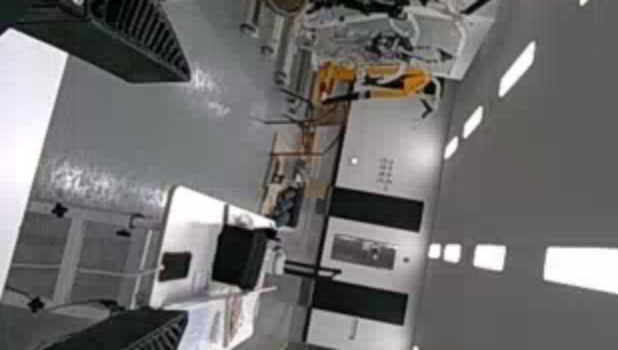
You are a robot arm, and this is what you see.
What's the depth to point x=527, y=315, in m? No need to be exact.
about 3.5 metres

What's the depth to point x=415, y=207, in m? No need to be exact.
about 8.4 metres

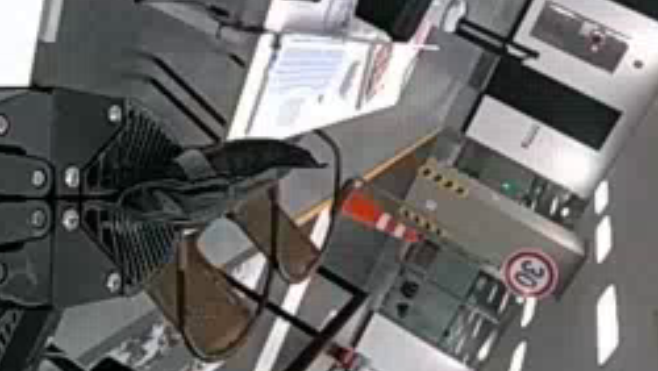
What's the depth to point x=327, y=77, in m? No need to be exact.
about 1.5 metres

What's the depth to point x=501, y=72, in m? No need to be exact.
about 8.6 metres

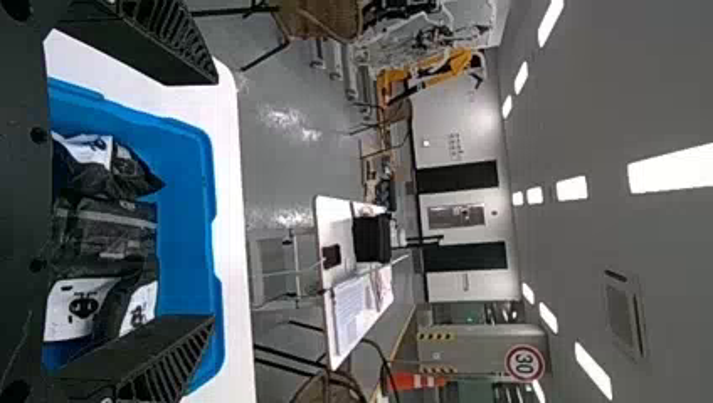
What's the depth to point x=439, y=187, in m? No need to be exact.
about 8.2 metres

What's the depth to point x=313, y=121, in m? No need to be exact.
about 3.3 metres

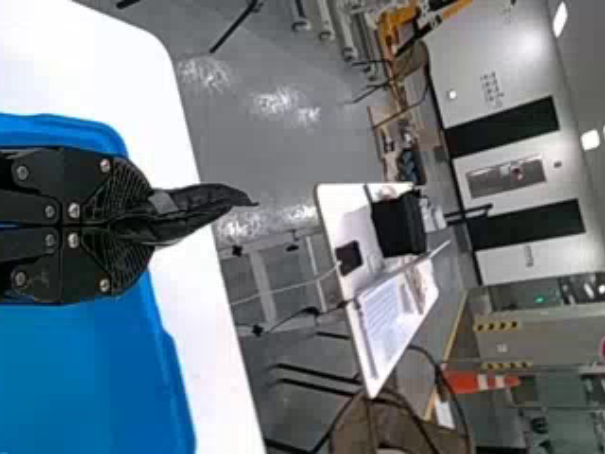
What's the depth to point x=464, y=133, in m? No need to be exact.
about 8.2 metres

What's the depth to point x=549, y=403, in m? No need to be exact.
about 8.1 metres

